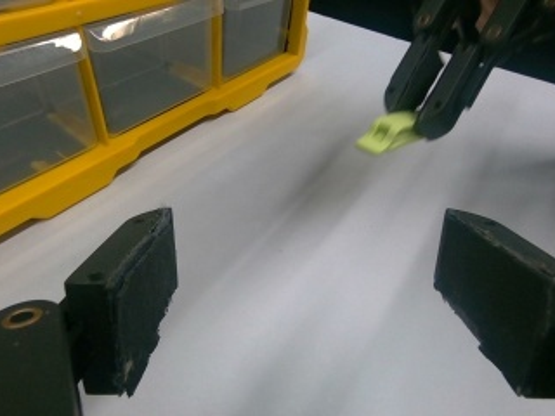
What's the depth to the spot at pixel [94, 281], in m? Roughly 0.066 m.
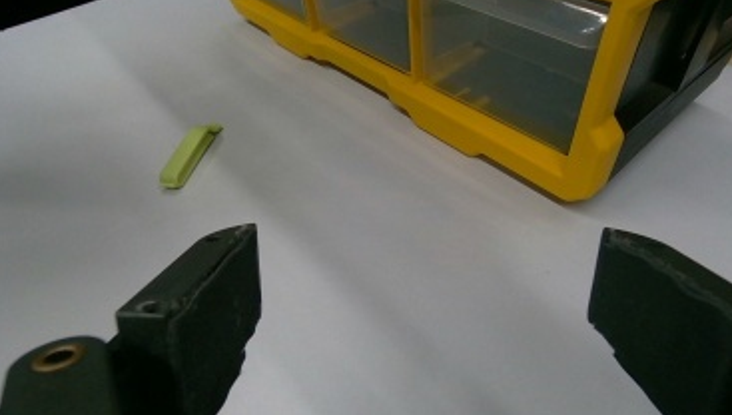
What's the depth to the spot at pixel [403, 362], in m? Roughly 0.188 m.
